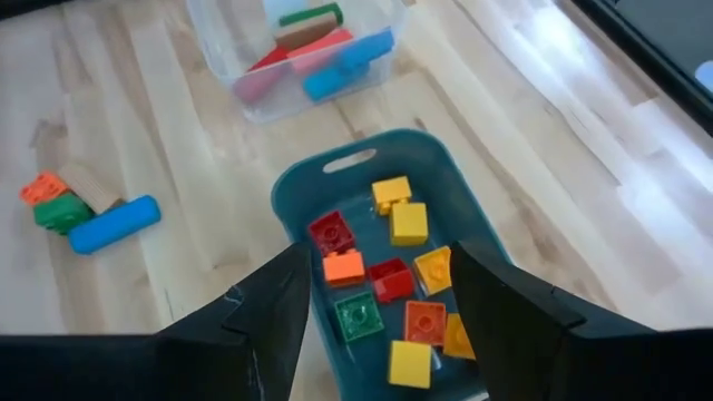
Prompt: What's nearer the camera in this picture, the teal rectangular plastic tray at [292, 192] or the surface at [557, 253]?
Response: the teal rectangular plastic tray at [292, 192]

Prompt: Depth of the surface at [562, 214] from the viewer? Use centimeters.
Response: 35.3 cm

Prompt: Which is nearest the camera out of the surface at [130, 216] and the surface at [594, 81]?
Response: the surface at [130, 216]

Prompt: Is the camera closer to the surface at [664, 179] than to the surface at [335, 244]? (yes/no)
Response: no

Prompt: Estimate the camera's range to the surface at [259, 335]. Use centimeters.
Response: 6.2 cm

